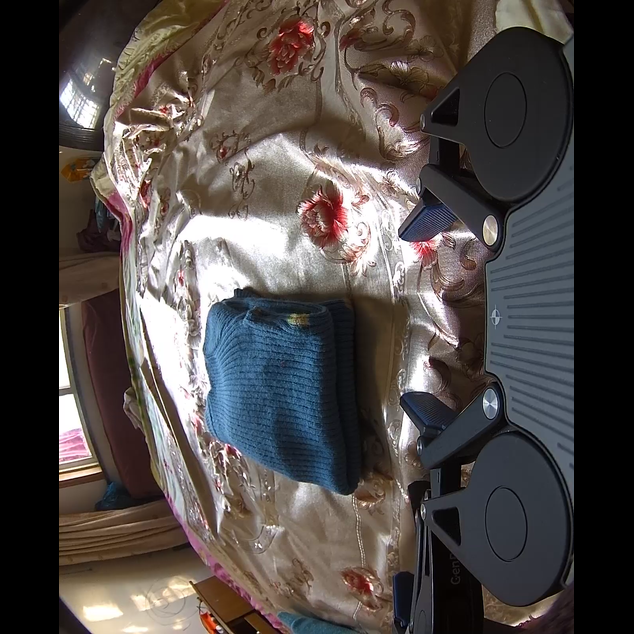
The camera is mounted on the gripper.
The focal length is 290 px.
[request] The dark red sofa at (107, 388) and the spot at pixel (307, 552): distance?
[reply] Somewhere around 2.027 m.
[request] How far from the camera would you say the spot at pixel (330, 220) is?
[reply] 0.227 m from the camera.
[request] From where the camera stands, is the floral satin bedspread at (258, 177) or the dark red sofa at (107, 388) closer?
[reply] Pretty sure it's the floral satin bedspread.
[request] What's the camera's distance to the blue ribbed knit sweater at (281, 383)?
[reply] About 0.240 m from the camera.
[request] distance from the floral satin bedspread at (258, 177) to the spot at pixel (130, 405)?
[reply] Close to 1.786 m.
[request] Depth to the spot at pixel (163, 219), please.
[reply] Around 0.540 m.
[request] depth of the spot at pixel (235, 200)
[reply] That's 0.305 m.
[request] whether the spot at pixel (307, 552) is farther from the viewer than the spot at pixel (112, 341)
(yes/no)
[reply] No.
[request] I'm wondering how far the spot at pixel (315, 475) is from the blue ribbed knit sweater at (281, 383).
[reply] Roughly 0.087 m in a straight line.
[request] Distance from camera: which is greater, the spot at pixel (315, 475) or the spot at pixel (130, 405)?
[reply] Probably the spot at pixel (130, 405).
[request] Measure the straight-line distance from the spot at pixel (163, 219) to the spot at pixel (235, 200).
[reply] Around 0.356 m, point to point.
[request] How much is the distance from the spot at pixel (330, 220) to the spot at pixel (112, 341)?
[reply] Best guess: 2.076 m.
